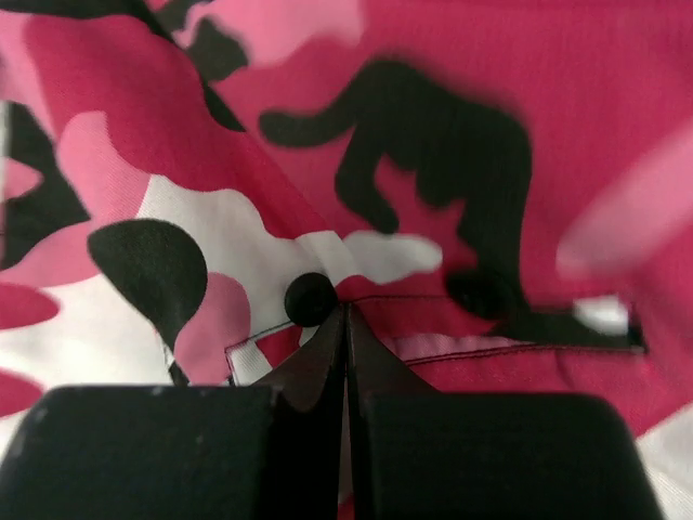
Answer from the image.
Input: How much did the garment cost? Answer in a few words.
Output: Can't tell from the photo.
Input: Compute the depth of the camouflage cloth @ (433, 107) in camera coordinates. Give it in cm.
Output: Around 13.5cm
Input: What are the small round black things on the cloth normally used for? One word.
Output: Fastening
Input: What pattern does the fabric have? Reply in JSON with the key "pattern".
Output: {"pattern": "camouflage"}
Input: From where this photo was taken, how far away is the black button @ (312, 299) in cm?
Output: Around 14.7cm
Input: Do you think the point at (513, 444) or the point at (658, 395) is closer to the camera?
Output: The point at (513, 444)
